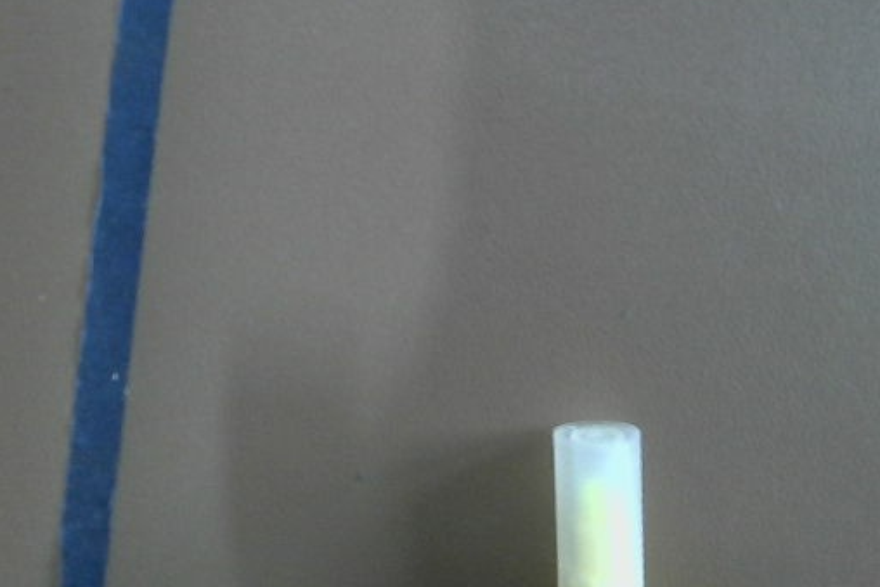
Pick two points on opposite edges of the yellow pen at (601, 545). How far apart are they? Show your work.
Real span ≈ 1.6 cm
Edges: (556, 547), (643, 545)
Apparent span = √((643 - 556)² + (547 - 545)²) = 87 px
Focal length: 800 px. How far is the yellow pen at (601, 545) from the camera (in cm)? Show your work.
Depth = focal length · real span / apparent span = 800 · 1.6 / 87 = 14.7 cm
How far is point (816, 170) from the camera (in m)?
0.15
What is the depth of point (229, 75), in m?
0.15
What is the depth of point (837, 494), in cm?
15.0
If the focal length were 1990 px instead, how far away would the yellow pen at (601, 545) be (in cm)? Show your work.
Depth = focal length · real span / apparent span = 1990 · 1.6 / 87 = 36.6 cm
